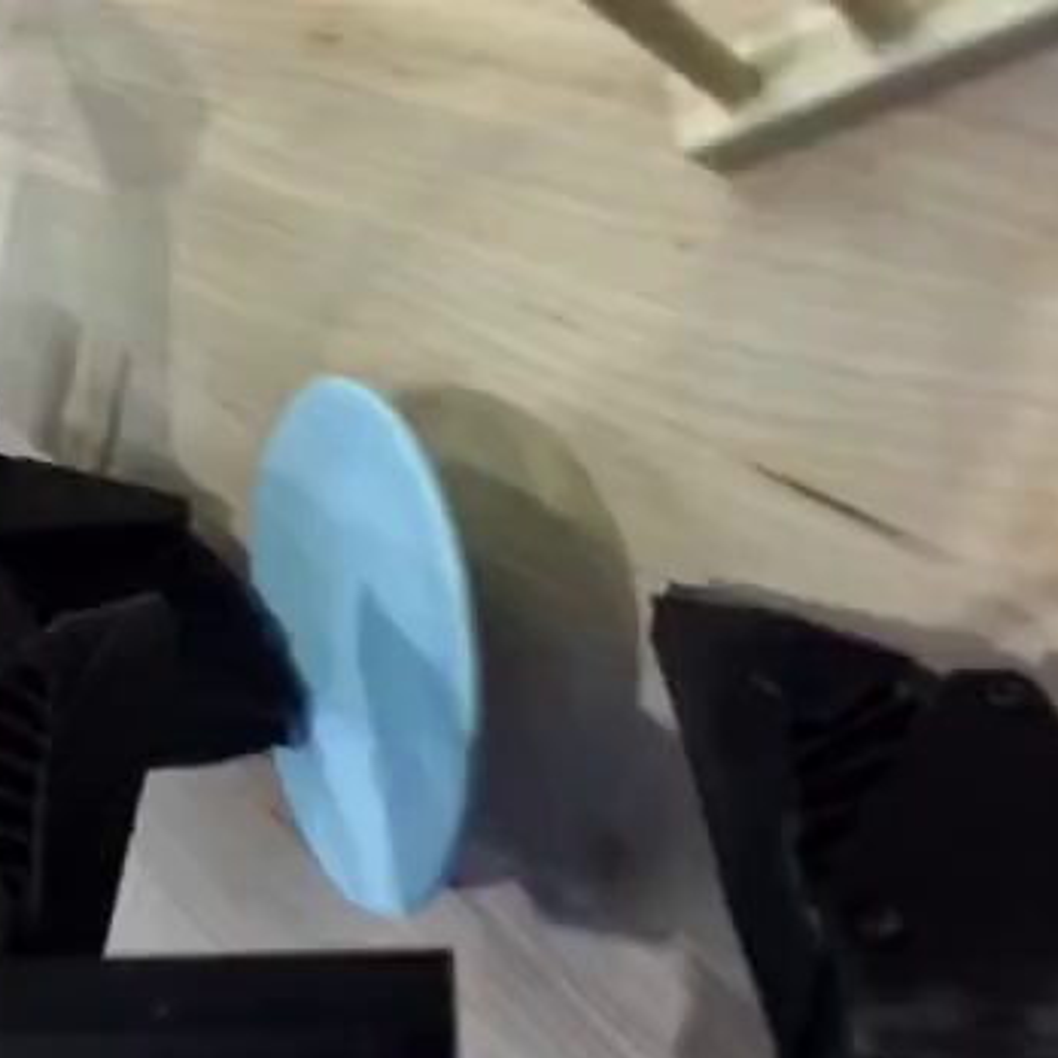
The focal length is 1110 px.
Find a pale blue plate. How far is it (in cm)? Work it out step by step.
Pixel: (354, 545)
Endpoints: (335, 382), (404, 909)
Size in the image = sqrt((404 - 335)**2 + (909 - 382)**2) = 531 px
Actual size ~ 11.0 cm
Depth = focal length * actual size / size in the image = 1110 * 11.0 / 531 = 23.0 cm
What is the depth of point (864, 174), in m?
0.196
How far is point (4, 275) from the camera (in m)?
0.386
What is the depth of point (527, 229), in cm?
24.3
